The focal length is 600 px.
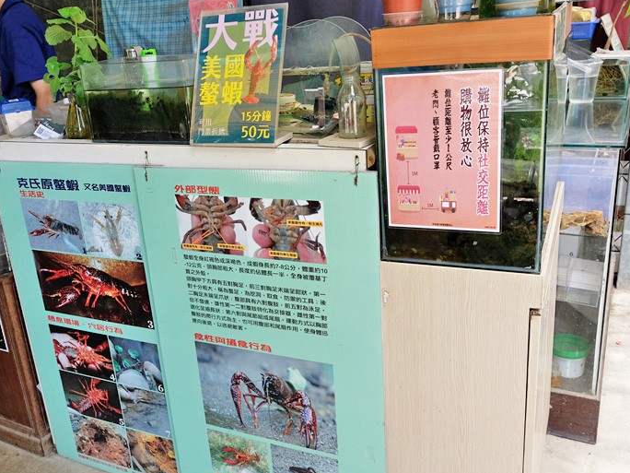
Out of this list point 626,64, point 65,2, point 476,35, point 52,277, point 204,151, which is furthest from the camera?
point 65,2

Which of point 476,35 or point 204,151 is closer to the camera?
point 476,35

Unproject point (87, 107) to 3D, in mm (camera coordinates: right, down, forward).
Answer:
(-684, -387, 1756)

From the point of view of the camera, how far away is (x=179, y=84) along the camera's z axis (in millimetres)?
1586

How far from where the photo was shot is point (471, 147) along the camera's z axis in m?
1.30

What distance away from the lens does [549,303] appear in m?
1.77

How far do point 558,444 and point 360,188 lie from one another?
143 cm

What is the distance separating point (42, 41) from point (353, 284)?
2026 millimetres

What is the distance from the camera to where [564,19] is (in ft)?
5.63

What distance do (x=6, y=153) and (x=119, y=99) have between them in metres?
0.48

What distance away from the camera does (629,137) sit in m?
3.16

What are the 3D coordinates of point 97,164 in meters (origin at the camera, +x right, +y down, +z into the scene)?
(-0.64, -0.21, 1.71)

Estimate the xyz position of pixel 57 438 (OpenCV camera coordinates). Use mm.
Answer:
(-959, 752, 2191)

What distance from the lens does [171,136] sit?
1.63 metres

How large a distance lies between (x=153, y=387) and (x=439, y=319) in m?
0.96

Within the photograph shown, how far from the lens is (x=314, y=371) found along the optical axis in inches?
64.3

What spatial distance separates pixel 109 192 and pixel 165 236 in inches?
8.8

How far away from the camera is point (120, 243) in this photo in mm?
1764

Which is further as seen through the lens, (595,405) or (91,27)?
(91,27)

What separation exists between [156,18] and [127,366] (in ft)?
7.33

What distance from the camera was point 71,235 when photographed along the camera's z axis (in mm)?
1826

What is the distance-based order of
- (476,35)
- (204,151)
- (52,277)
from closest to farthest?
(476,35)
(204,151)
(52,277)
